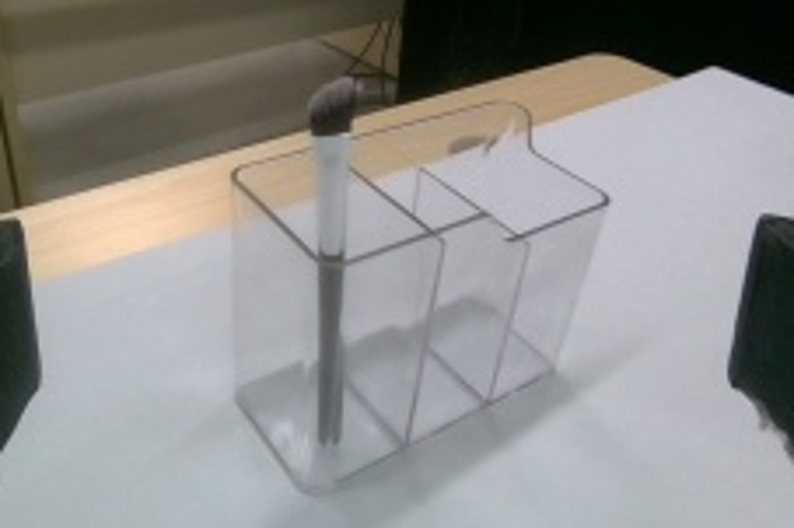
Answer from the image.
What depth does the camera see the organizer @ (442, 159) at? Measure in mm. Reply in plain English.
About 295 mm from the camera.
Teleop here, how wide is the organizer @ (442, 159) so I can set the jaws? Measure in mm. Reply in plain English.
Just about 135 mm.
